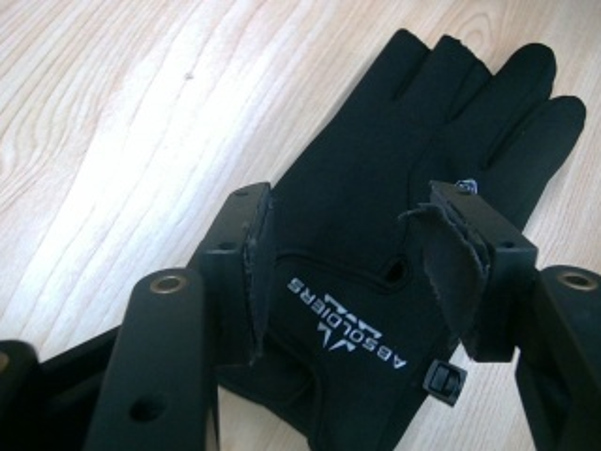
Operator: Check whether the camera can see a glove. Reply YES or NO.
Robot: YES
